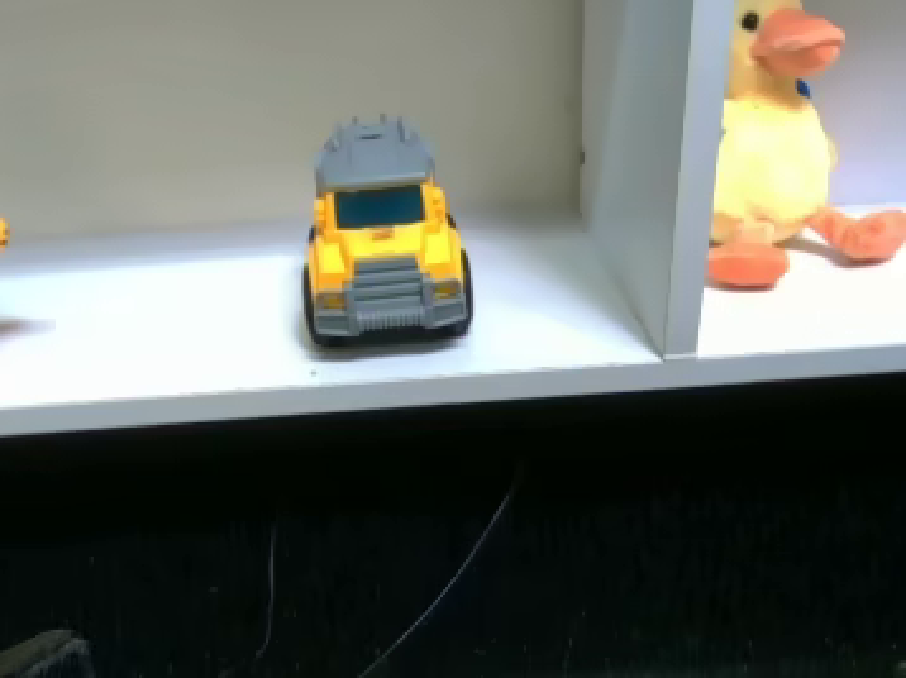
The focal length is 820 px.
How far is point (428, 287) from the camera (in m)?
0.300
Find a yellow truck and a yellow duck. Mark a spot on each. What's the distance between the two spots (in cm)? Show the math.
Yellow truck: at (390, 266), depth ≈ 29.9 cm
Yellow duck: at (778, 153), depth ≈ 33.6 cm
Difference across the image ≈ 16.6 cm
Depth difference = 33.6 − 29.9 = 3.7 cm
Distance = √(difference across the image² + depth difference²) = √(16.6² + 3.7²) = 17.0 cm
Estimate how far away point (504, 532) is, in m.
0.372
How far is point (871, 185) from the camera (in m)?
0.422
